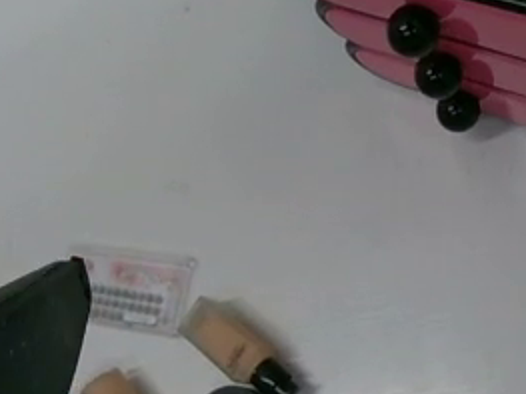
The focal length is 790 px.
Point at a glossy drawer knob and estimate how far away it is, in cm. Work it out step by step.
Pixel: (413, 25)
Opposite edges: (414, 5), (414, 57)
Span in pixels = 57 - 5 = 52 px
True span ≈ 2.8 cm
Distance from the camera = focal length × true span / span in pixels = 790 × 2.8 / 52 = 42.5 cm
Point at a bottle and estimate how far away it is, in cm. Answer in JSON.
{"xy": [213, 329], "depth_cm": 56.4}
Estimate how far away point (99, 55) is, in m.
0.722
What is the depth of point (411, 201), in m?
0.571
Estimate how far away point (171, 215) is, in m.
0.642
